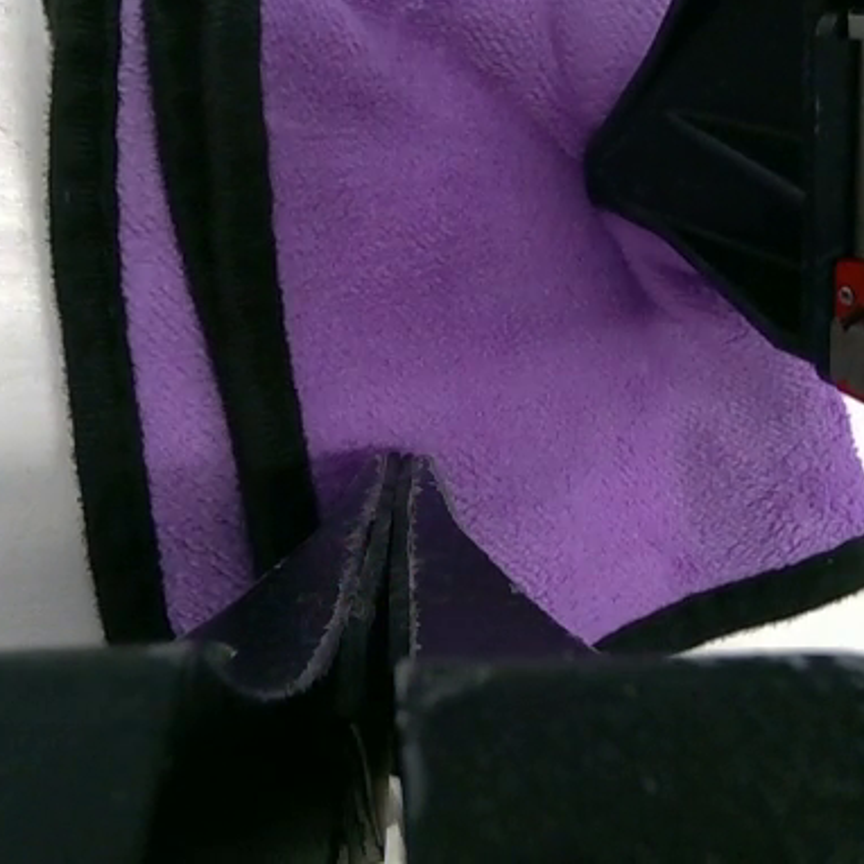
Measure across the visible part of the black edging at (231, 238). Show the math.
Actual size ≈ 1.5 cm
Edge pixels: (179, 244), (273, 234)
Size in pixels = √((273 - 179)² + (244 - 234)²) = 95 px
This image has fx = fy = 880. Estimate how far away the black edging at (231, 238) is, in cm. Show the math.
Depth = focal length × actual size / size in pixels = 880 × 1.5 / 95 = 13.9 cm
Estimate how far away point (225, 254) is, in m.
0.14
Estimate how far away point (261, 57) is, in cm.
14.9
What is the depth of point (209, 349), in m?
0.14
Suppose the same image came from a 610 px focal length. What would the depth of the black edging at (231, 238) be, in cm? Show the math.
Depth = focal length × actual size / size in pixels = 610 × 1.5 / 95 = 9.6 cm
